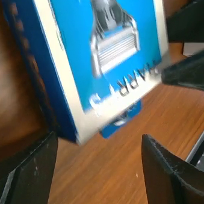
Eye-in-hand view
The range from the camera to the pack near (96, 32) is 14.0cm.
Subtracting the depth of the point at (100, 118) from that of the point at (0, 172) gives -6.5cm.
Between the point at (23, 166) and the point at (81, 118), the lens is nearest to the point at (23, 166).
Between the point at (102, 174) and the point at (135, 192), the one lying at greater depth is the point at (135, 192).
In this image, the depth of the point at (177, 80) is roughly 17.0cm.
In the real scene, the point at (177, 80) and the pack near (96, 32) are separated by 7.1cm, point to point.
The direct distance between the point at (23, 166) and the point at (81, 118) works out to 5.4cm.
